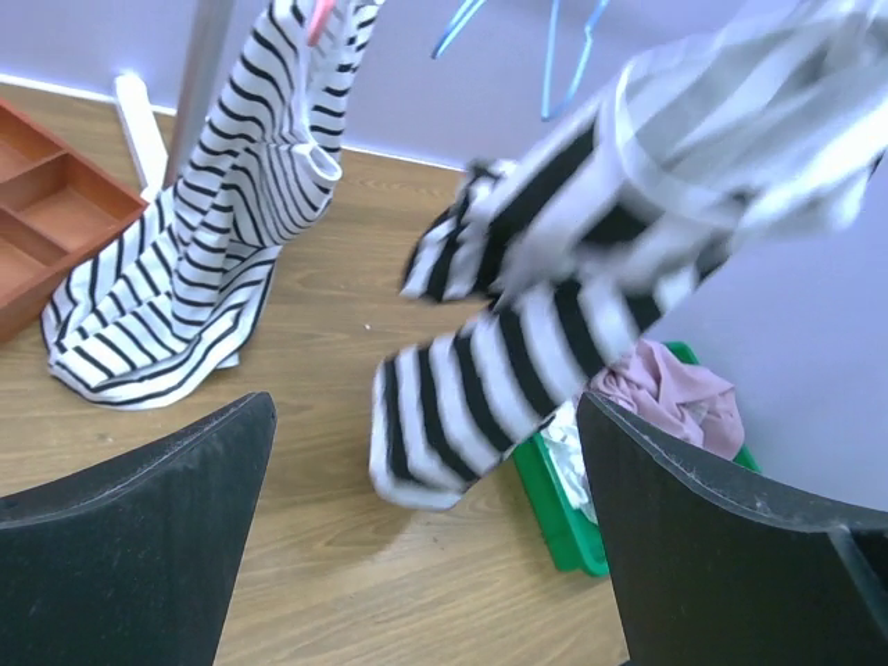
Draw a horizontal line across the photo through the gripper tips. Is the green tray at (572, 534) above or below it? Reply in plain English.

The green tray at (572, 534) appears below the gripper tips in the photo.

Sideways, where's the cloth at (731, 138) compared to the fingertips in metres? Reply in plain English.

Probably 0.134 meters to the right.

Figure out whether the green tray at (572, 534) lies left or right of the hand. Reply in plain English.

It's right for the green tray.

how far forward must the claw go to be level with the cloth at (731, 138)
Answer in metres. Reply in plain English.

Roughly 0.142 meters ahead of the tips.

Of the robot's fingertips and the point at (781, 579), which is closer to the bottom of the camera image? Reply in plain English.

The point at (781, 579) is nearer the bottom of the camera image than the robot's fingertips.

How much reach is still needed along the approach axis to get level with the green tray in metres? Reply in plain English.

Looks like 0.114 meters.

